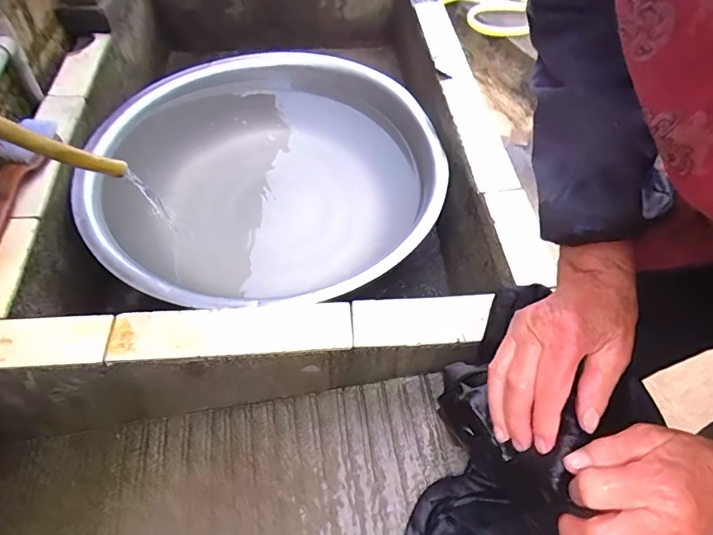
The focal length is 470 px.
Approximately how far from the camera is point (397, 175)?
76.7 cm

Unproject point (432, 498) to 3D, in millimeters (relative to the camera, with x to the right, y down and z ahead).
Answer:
(70, 212, 431)

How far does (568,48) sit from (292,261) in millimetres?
443

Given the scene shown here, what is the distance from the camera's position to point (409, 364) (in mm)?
483

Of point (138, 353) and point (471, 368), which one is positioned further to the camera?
point (138, 353)

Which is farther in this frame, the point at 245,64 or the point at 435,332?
the point at 245,64

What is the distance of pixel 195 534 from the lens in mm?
457

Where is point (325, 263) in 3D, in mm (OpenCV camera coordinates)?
(-46, -6, 702)

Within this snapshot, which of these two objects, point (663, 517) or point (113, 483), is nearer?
point (663, 517)

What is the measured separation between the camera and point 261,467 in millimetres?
477

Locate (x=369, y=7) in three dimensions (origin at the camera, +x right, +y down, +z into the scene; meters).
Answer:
(0.028, -0.575, 1.035)

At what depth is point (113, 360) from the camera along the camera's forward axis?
451 mm

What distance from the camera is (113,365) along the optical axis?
0.452 metres

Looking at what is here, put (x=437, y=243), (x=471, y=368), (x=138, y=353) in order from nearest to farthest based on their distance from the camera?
1. (x=471, y=368)
2. (x=138, y=353)
3. (x=437, y=243)

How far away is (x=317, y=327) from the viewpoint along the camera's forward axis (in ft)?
1.556

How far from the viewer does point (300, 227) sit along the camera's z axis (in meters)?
0.698

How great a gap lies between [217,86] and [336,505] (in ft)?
2.256

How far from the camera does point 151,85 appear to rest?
2.455 ft

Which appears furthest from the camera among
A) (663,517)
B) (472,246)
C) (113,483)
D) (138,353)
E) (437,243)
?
(437,243)

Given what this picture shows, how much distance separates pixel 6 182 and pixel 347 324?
1.486ft

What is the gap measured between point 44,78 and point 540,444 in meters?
0.881

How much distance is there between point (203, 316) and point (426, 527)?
0.949 feet

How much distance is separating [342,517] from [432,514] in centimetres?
8.6
